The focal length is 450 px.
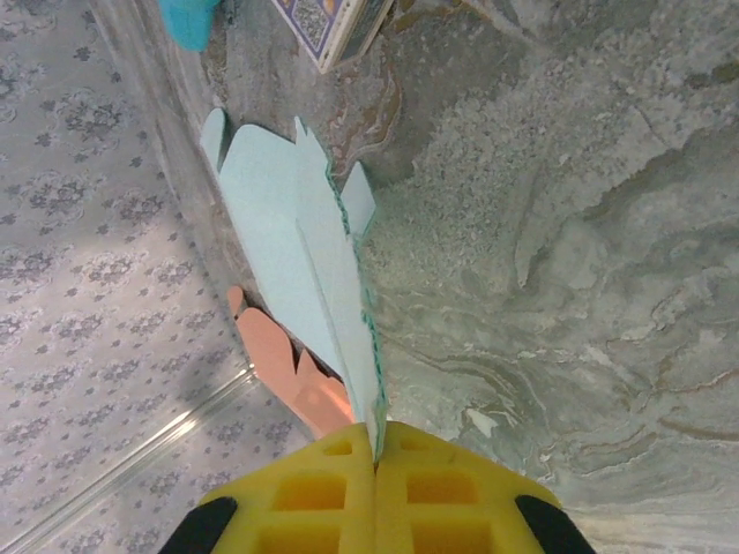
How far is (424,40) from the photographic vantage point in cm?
12.9

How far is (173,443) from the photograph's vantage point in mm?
794

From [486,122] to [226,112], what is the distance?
18.7 centimetres

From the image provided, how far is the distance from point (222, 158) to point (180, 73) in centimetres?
5.8

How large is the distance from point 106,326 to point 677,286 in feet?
2.085

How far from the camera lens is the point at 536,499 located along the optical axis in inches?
2.45

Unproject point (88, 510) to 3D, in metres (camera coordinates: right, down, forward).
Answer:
(-0.460, 0.380, 0.726)

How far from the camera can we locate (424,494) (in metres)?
0.072

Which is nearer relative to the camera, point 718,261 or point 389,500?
point 389,500

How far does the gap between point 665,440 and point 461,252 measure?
9.1 centimetres

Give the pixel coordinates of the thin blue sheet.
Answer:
(305, 247)

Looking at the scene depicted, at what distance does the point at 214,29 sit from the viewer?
8.66 inches

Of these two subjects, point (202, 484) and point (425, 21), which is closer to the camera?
point (425, 21)

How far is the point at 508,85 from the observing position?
0.117m

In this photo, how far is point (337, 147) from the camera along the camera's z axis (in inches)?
7.67

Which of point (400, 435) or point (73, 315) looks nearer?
point (400, 435)

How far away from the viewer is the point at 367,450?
0.259 ft

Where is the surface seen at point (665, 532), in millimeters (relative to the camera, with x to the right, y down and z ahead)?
(113, 98, 171)
